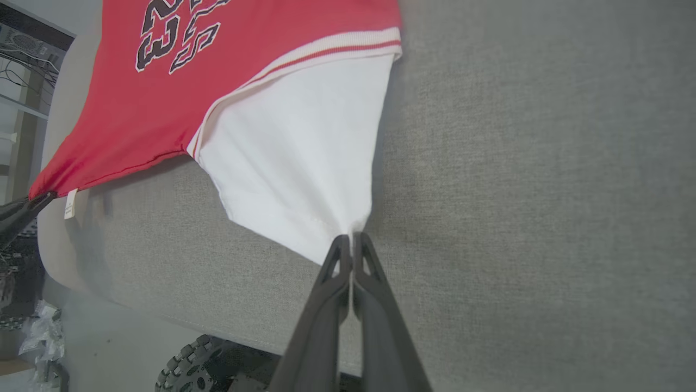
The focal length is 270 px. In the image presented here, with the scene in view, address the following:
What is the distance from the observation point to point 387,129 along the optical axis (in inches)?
6.13

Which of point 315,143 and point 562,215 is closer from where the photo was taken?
point 562,215

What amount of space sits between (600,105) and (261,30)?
0.685 ft

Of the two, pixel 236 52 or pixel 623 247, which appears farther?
pixel 236 52

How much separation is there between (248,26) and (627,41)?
229mm

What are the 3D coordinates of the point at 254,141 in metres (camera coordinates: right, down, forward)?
(-0.062, -0.050, 0.176)

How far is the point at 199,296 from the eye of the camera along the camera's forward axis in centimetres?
24.1

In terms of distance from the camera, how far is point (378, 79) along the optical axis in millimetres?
149

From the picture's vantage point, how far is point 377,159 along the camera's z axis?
6.31 inches

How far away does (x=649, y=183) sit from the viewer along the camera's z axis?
107 millimetres

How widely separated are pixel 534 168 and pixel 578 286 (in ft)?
0.187

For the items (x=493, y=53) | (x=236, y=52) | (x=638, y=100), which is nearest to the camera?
(x=638, y=100)

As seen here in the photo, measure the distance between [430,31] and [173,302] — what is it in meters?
0.307

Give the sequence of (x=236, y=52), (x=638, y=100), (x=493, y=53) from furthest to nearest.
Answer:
(x=236, y=52), (x=493, y=53), (x=638, y=100)

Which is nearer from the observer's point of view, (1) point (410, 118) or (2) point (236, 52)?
(1) point (410, 118)

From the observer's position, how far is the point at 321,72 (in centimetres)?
15.8

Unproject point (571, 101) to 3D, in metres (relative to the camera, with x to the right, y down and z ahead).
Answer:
(0.102, -0.053, 0.119)

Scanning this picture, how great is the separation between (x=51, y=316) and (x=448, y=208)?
5.753 ft

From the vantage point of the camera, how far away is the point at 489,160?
134 millimetres

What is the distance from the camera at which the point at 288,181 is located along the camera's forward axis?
0.162m

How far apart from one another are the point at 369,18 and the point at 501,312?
0.174 metres

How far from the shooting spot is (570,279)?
0.391 ft

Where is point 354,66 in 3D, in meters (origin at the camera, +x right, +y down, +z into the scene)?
(0.004, -0.087, 0.153)
